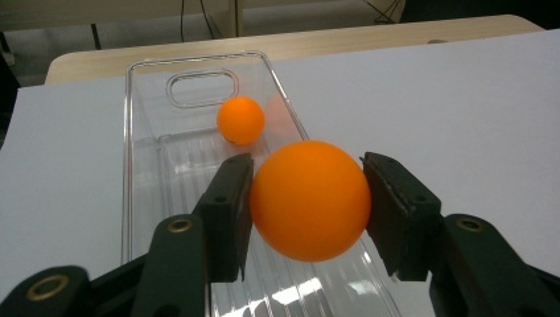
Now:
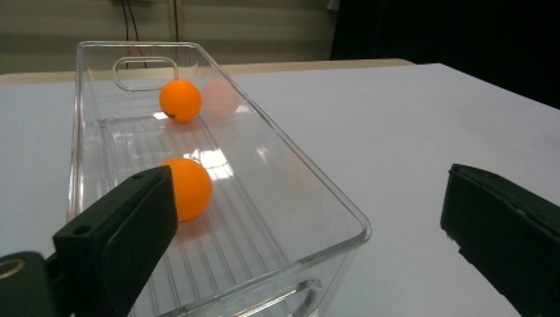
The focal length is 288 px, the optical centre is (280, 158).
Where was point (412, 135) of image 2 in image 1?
[523, 166]
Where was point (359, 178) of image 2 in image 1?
hidden
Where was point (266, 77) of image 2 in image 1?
[338, 61]
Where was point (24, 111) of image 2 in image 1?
[82, 120]
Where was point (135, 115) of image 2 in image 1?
[191, 129]
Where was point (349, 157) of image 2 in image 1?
hidden
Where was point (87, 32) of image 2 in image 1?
out of view
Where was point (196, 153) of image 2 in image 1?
hidden
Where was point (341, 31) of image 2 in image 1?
out of view
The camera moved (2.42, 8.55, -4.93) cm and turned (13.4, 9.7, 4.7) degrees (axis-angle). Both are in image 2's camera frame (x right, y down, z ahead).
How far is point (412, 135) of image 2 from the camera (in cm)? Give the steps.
Same point in image 1: (523, 166)
Lens distortion: small
With the camera's turn undone = (523, 166) rotated by (-13.4, -9.7, -4.7) degrees = (456, 214)
Disparity in y = 214 − 135 = 79 px
Pixels from centre = 214 − 158 = 56 px
Depth = (focal length × move down − pixels from centre × move ahead) ÷ disparity = (288 × 8.55 − 56 × (-4.93)) ÷ 79 = (2462.4 − (-276.08)) ÷ 79 = 2738.48 ÷ 79 = 34.7 cm
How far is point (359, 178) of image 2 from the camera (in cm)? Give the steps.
Same point in image 1: hidden, so can't triangulate
Estimated depth ≈ 26.0 cm
